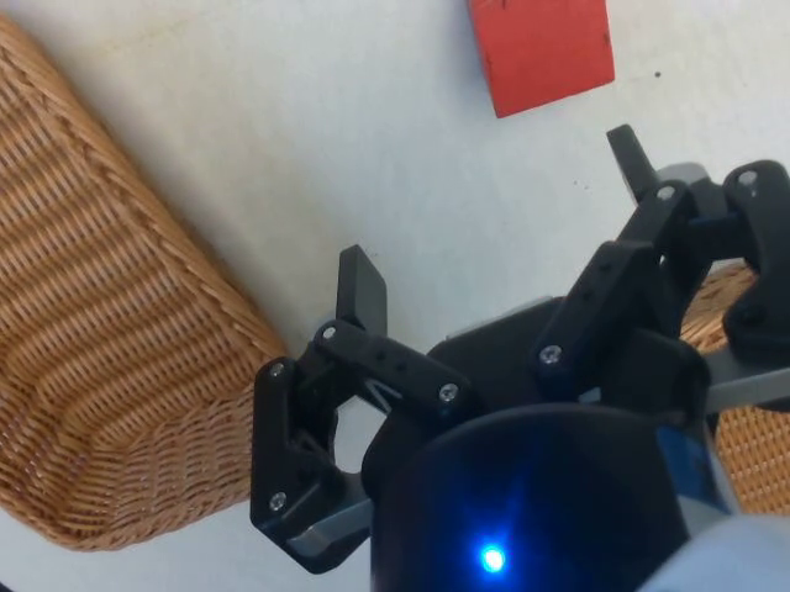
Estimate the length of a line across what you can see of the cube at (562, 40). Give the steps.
Physical span ≈ 5.0 cm
Edges: (481, 60), (609, 30)
Span in pixels = √((609 − 481)² + (60 − 30)²) = 131 px
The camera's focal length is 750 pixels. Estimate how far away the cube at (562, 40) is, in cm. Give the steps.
Depth = focal length × physical span / span in pixels = 750 × 5.0 / 131 = 28.6 cm
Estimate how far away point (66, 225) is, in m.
0.382
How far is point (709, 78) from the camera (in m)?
0.358
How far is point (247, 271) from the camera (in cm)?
41.6
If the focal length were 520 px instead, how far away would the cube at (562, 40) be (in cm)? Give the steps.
Depth = focal length × physical span / span in pixels = 520 × 5.0 / 131 = 19.8 cm
